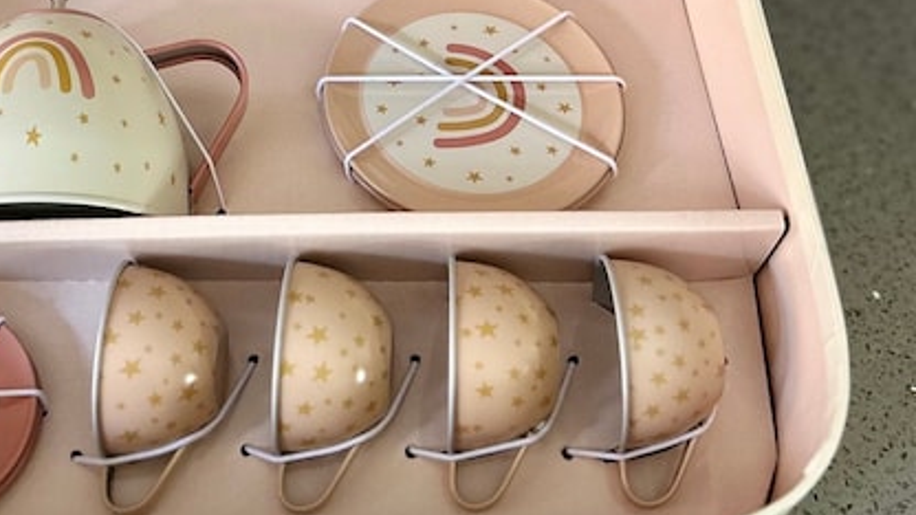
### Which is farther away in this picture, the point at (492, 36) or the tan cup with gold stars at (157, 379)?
the point at (492, 36)

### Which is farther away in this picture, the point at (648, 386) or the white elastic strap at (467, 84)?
the white elastic strap at (467, 84)

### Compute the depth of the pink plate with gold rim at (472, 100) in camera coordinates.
approximately 64.4 cm

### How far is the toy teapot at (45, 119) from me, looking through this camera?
approximately 58.1 cm

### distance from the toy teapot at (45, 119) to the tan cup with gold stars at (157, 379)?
approximately 7.3 cm

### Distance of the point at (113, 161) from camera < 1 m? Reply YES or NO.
YES

